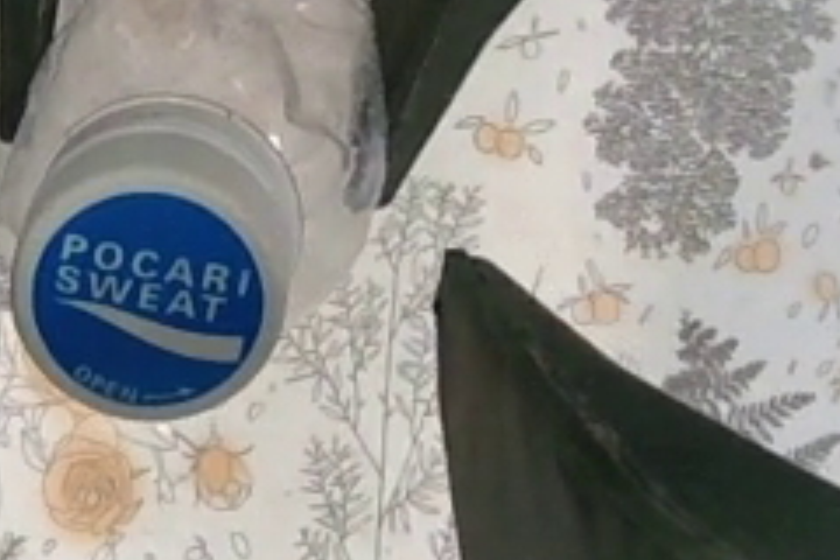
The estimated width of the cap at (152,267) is 3 cm.
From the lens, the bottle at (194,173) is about 14 cm away.
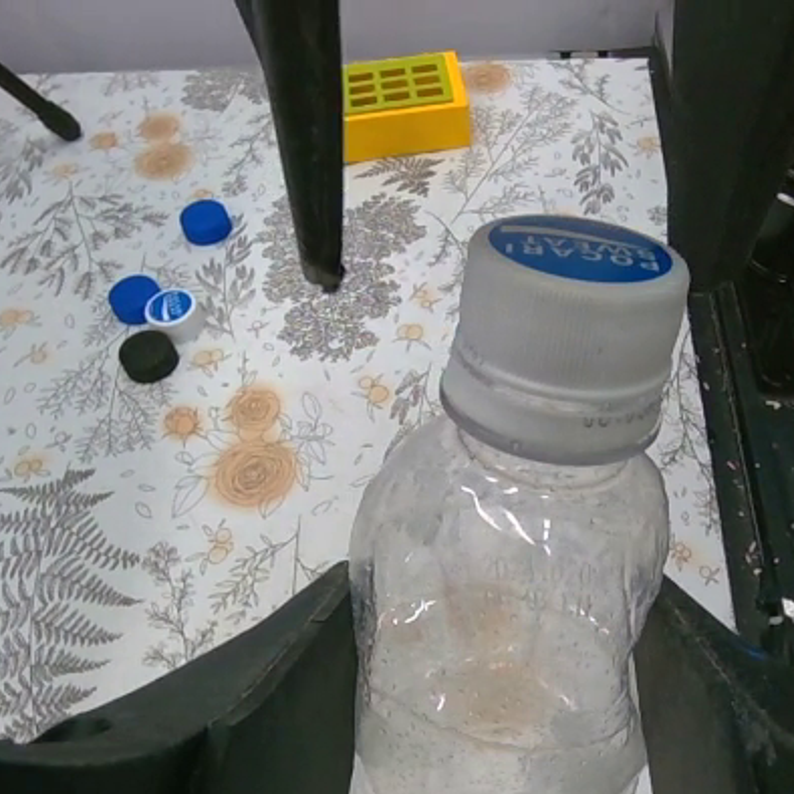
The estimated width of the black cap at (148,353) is 3 cm.
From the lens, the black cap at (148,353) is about 44 cm away.
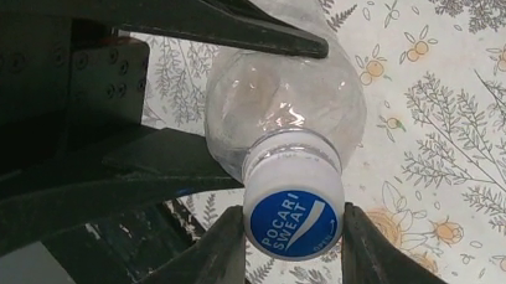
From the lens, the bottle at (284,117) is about 16 cm away.
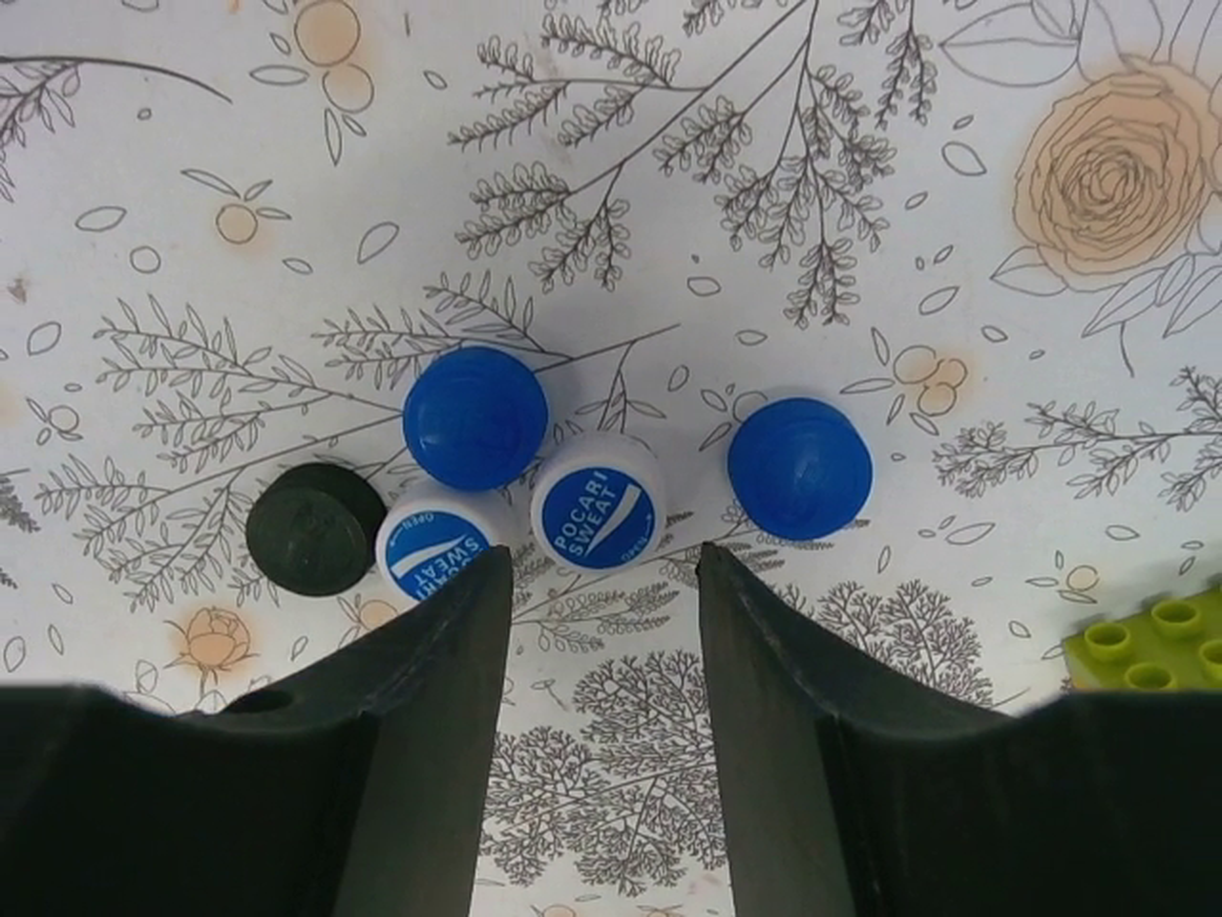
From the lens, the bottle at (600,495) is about 16 cm away.
